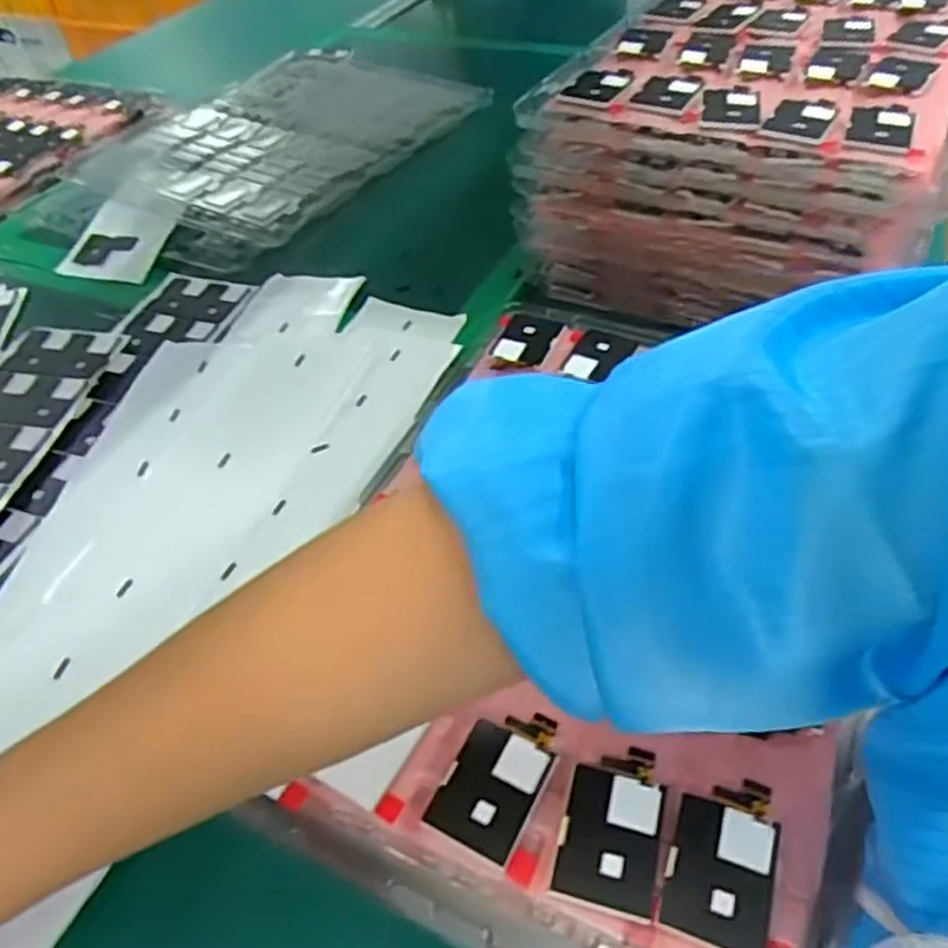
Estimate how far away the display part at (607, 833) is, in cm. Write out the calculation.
Endpoints: (627, 775), (598, 907)
Real size ≈ 4.9 cm
Apparent size = sqrt((627 - 598)^2 + (907 - 775)^2) = 135 px
Focal length ≈ 760 px
Distance from the camera = focal length * real size / apparent size = 760 * 4.9 / 135 = 27.6 cm
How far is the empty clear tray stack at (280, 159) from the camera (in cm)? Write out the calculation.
Endpoints: (168, 255), (491, 91)
Real size ≈ 35.4 cm
Apparent size = sqrt((491 - 168)^2 + (255 - 91)^2) = 362 px
Distance from the camera = focal length * real size / apparent size = 760 * 35.4 / 362 = 74.3 cm
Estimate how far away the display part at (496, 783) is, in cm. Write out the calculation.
Endpoints: (522, 735), (460, 844)
Real size ≈ 4.8 cm
Apparent size = sqrt((522 - 460)^2 + (844 - 735)^2) = 125 px
Distance from the camera = focal length * real size / apparent size = 760 * 4.8 / 125 = 29.2 cm
